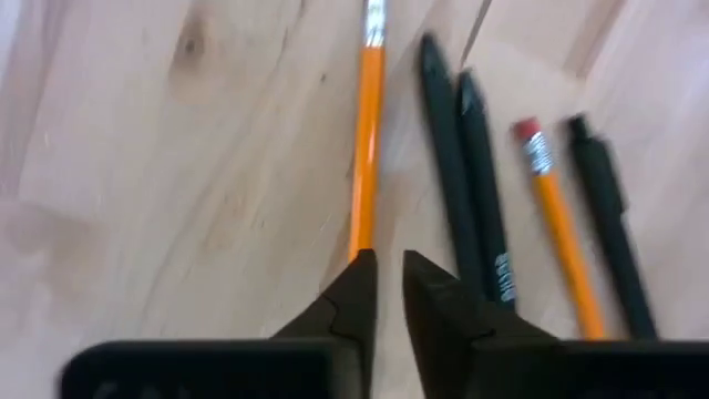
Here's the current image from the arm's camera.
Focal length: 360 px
* **end effector to the orange pencil located at (527, 129) axial:** 2.7 cm
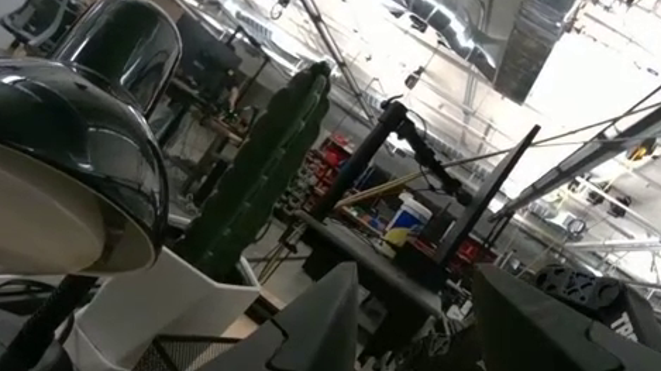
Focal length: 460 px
* **end effector to the desk lamp located at (44, 198) axial:** 7.4 cm
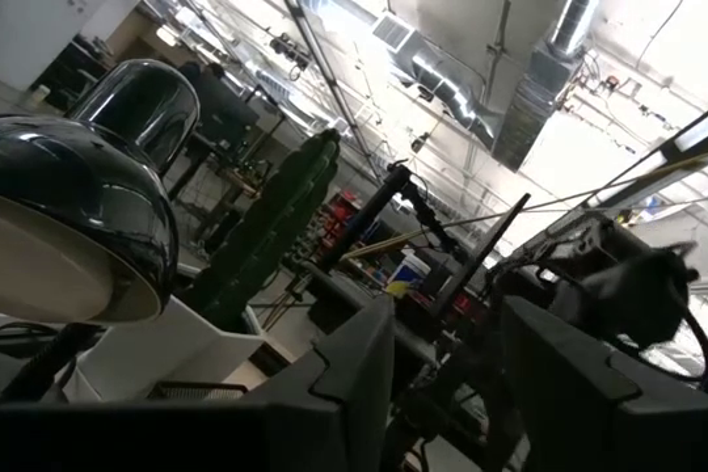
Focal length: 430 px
* **end effector to the cactus located at (228, 282) axial:** 29.5 cm
